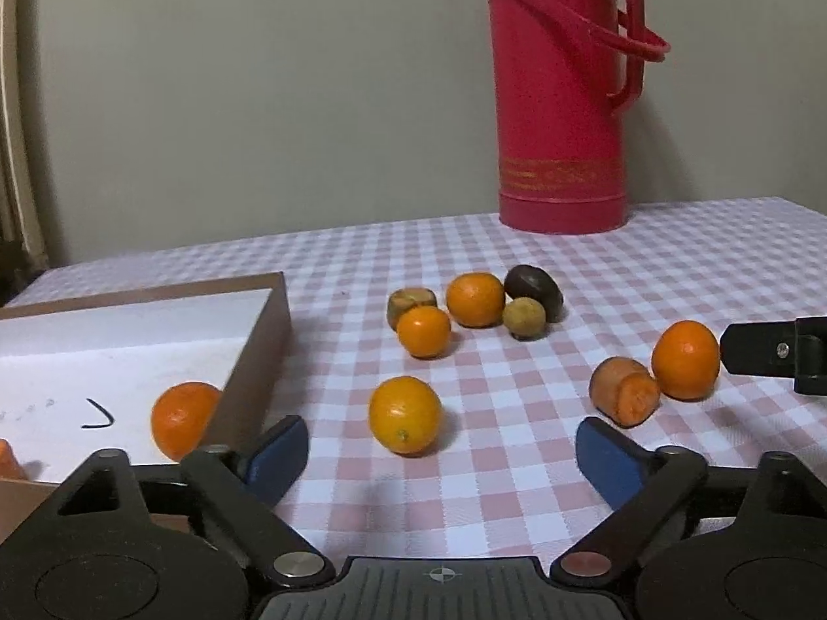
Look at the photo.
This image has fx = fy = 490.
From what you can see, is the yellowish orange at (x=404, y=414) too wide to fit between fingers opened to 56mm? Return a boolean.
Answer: false
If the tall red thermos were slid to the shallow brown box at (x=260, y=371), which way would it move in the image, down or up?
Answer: down
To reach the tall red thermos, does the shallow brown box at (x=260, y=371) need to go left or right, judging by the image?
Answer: right
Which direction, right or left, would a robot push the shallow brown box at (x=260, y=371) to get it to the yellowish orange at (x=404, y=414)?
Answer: right
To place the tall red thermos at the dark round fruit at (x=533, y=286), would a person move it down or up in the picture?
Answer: down
